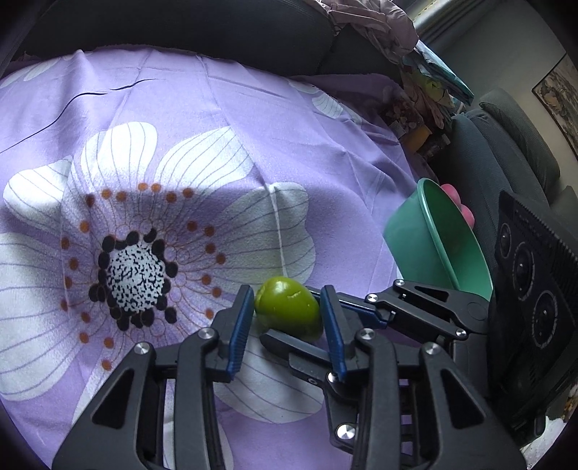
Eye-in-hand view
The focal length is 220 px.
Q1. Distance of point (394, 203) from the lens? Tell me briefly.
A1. 29.3 cm from the camera.

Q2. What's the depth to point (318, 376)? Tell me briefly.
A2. 8.6 cm, roughly.

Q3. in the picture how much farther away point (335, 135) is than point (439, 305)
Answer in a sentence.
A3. It's 18.9 cm deeper.

